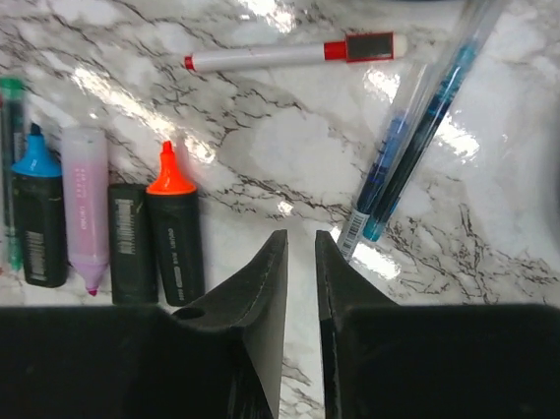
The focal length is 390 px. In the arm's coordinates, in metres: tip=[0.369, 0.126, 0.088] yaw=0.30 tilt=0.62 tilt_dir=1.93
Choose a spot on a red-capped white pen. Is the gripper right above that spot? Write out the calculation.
Red-capped white pen: at (372, 46)
Spot straight below the gripper: (311, 192)
Error right in the image ~ 0.031 m
Error up in the image ~ 0.075 m
Image right, in the arm's axes = (cos(yaw), sin(yaw)) = (cos(0.30), sin(0.30)) = (0.955, 0.296)
Image up, in the arm's axes = (-sin(yaw), cos(yaw)) = (-0.296, 0.955)
Move = error right * image right + error up * image up = 0.031 * (0.955, 0.296) + 0.075 * (-0.296, 0.955) = (0.007, 0.081) m
Target = tip + move = (0.369, 0.126) + (0.007, 0.081) = (0.376, 0.207) m
Length of the move = sqrt(0.007**2 + 0.081**2) = 0.081 m
Lined up (within 0.02 m)? 0.081 >= 0.02, so no
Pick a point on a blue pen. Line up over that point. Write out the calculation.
Blue pen: at (484, 10)
Spot straight below the gripper: (311, 192)
Error right in the image ~ 0.085 m
Error up in the image ~ 0.093 m
Image right, in the arm's axes = (cos(yaw), sin(yaw)) = (cos(0.30), sin(0.30)) = (0.955, 0.296)
Image up, in the arm's axes = (-sin(yaw), cos(yaw)) = (-0.296, 0.955)
Move = error right * image right + error up * image up = 0.085 * (0.955, 0.296) + 0.093 * (-0.296, 0.955) = (0.054, 0.114) m
Target = tip + move = (0.369, 0.126) + (0.054, 0.114) = (0.423, 0.240) m
Length of the move = sqrt(0.054**2 + 0.114**2) = 0.126 m
Lined up already (within 0.02 m)? 0.126 >= 0.02, so no
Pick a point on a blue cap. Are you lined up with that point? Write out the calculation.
Blue cap: at (37, 162)
Spot straight below the gripper: (311, 192)
Error right in the image ~ -0.149 m
Error up in the image ~ 0.019 m
Image right, in the arm's axes = (cos(yaw), sin(yaw)) = (cos(0.30), sin(0.30)) = (0.955, 0.296)
Image up, in the arm's axes = (-sin(yaw), cos(yaw)) = (-0.296, 0.955)
Move = error right * image right + error up * image up = -0.149 * (0.955, 0.296) + 0.019 * (-0.296, 0.955) = (-0.148, -0.026) m
Target = tip + move = (0.369, 0.126) + (-0.148, -0.026) = (0.221, 0.100) m
Length of the move = sqrt((-0.148)**2 + (-0.026)**2) = 0.150 m
Lined up (within 0.02 m)? 0.150 >= 0.02, so no
